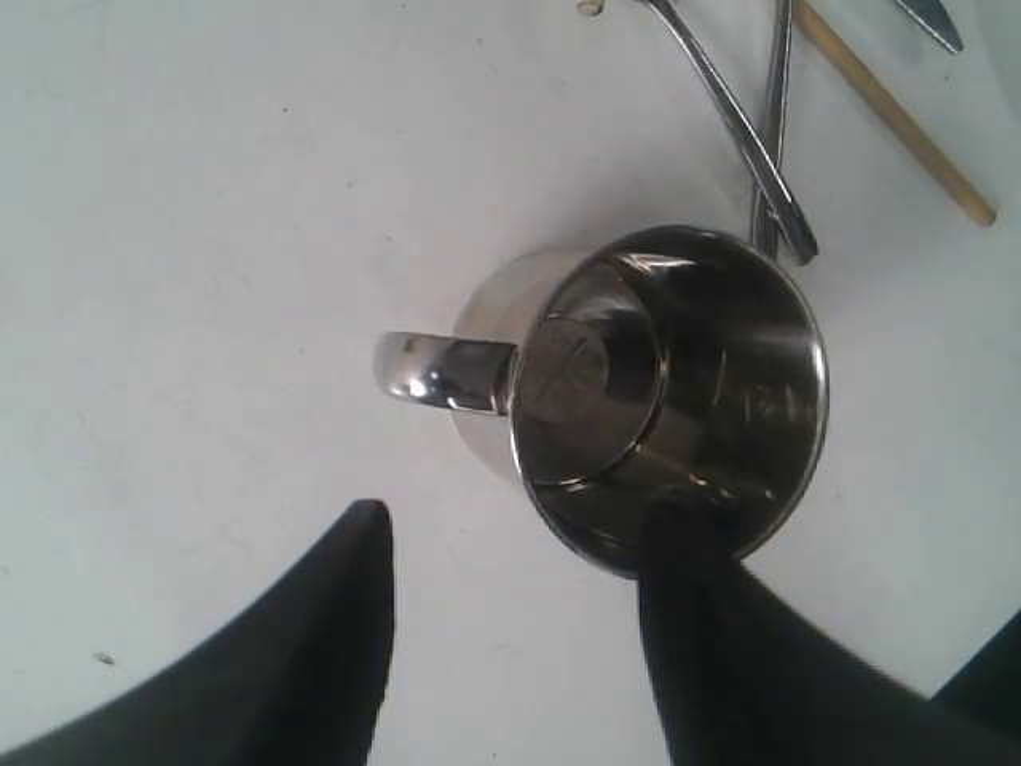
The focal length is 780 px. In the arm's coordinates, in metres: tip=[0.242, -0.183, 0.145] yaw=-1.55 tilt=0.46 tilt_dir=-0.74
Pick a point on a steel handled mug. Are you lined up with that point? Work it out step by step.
Steel handled mug: at (629, 379)
Where the gripper would land: (375, 436)
Error right in the image ≈ 0.077 m
Error up in the image ≈ 0.018 m
Image right, in the arm's axes = (cos(yaw), sin(yaw)) = (cos(-1.55), sin(-1.55)) = (0.021, -1.000)
Image up, in the arm's axes = (-sin(yaw), cos(yaw)) = (1.000, 0.021)
Move = error right × image right + error up × image up = 0.077 × (0.021, -1.000) + 0.018 × (1.000, 0.021) = (0.020, -0.077) m
New position = tip + move = (0.242, -0.183) + (0.020, -0.077) = (0.262, -0.260) m
Length of the move = √(0.020² + (-0.077)²) = 0.080 m
Lined up (within 0.02 m)? 0.080 ≥ 0.02, so no
